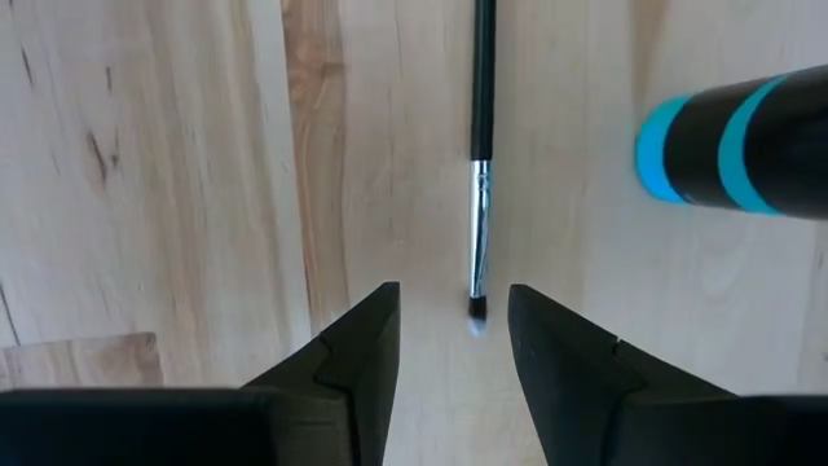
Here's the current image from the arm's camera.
Compute the lateral displacement of the thin dark-handled paintbrush at (481, 154) from the center of the fingertips. Roughly is fine. Answer in a sentence.

My estimate is 1cm to the right.

Compute the lateral displacement of the teal-and-black paint bottle at (731, 154) from the center of the fingertips. Roughly is fine. Answer in a sentence.

My estimate is 6cm to the right.

At what distance from the camera does the teal-and-black paint bottle at (731, 154) appear? Roughly is fine. Tell me briefly.

Roughly 10cm.

How far does the hand need to go straight ahead to be even with the thin dark-handled paintbrush at (481, 154)? Roughly is fine. Tell me briefly.

Around 3cm to go.

